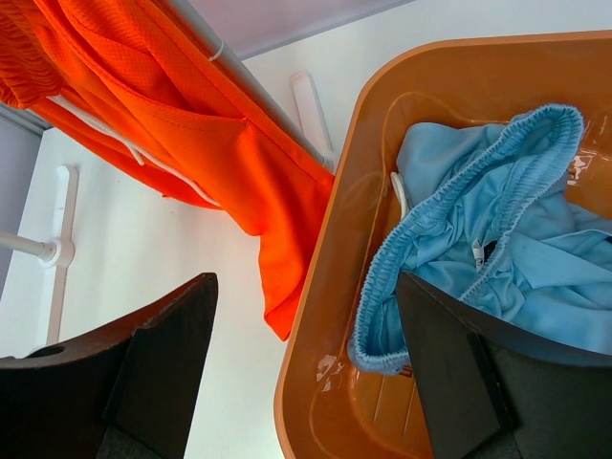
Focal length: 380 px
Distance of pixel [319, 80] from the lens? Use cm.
It's about 58.6 cm away.
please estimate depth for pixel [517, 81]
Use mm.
Roughly 339 mm from the viewpoint.
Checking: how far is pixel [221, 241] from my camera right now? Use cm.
I'd estimate 56.0 cm.
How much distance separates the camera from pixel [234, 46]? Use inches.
About 26.3 in from the camera.
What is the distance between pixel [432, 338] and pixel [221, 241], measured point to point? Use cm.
Roughly 48.1 cm in a straight line.
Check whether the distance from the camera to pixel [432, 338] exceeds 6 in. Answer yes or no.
no
